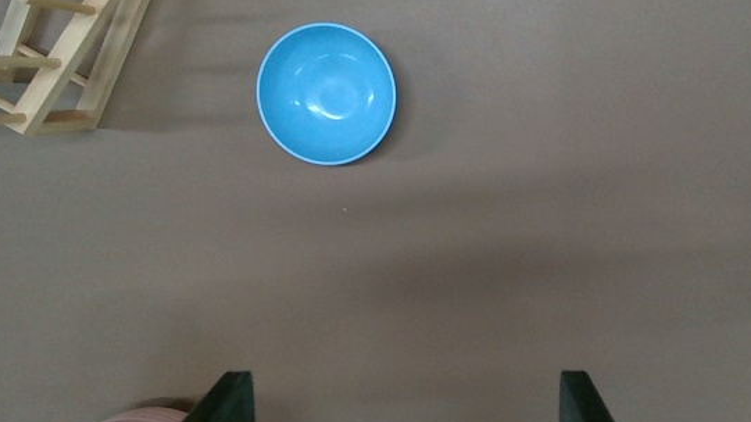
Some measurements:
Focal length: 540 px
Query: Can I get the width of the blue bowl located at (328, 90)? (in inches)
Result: about 5.3 in
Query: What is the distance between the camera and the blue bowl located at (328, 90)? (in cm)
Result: about 55.5 cm
